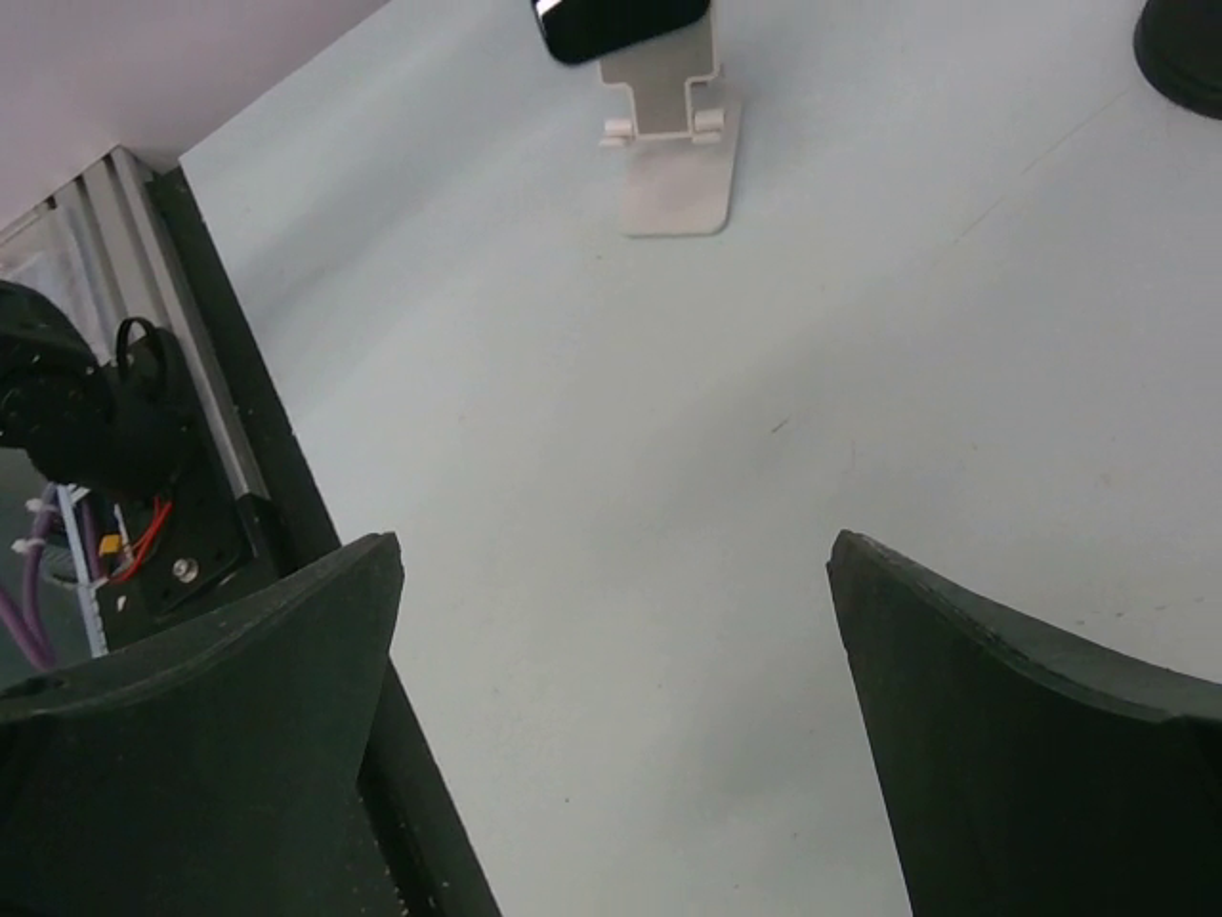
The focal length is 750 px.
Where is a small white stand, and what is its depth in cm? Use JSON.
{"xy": [680, 132], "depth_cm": 41.5}
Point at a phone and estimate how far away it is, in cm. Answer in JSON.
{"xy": [583, 29], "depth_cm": 30.5}
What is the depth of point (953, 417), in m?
0.352
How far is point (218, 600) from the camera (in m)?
0.424
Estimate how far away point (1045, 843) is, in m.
0.075
